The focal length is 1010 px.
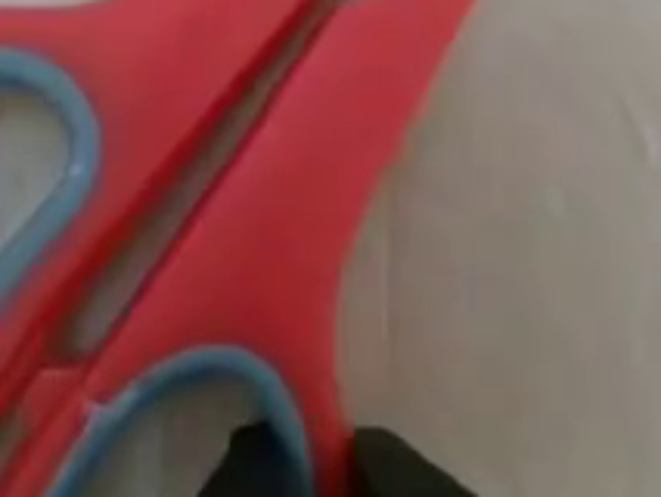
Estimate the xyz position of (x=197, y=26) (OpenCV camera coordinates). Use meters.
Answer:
(-0.012, -0.020, 0.090)

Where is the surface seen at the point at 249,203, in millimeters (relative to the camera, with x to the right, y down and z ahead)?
(-8, -4, 90)

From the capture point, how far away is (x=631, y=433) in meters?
0.099

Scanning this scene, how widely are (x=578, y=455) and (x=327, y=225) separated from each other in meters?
0.033

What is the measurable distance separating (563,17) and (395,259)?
0.027 metres

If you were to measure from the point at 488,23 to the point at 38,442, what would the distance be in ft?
0.187

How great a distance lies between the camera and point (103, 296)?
9.5 centimetres

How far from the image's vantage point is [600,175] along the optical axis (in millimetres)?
98

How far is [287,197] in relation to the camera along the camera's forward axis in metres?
0.091

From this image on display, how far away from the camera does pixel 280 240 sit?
0.300 feet

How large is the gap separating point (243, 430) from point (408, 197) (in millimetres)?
28

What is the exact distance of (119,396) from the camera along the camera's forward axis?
90 mm

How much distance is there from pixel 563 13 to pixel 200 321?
0.044 metres

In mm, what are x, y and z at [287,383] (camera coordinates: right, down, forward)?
(-4, 13, 93)

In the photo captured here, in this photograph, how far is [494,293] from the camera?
0.097 m

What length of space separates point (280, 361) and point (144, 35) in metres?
0.032

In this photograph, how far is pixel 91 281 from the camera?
9.5 cm

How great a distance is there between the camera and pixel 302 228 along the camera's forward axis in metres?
0.092
